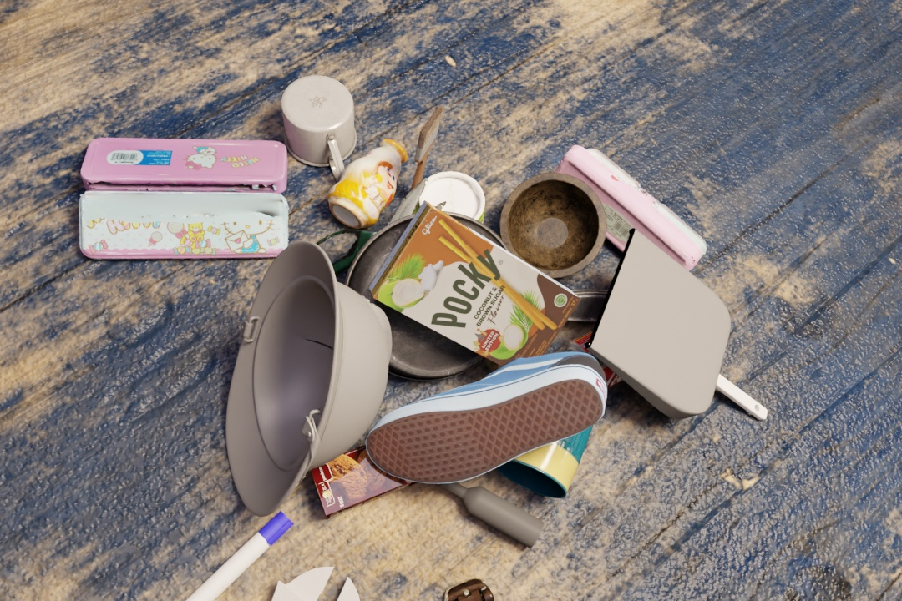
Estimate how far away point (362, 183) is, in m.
0.848
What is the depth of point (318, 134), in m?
0.853
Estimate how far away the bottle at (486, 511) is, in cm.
78.1
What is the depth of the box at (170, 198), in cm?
84.3
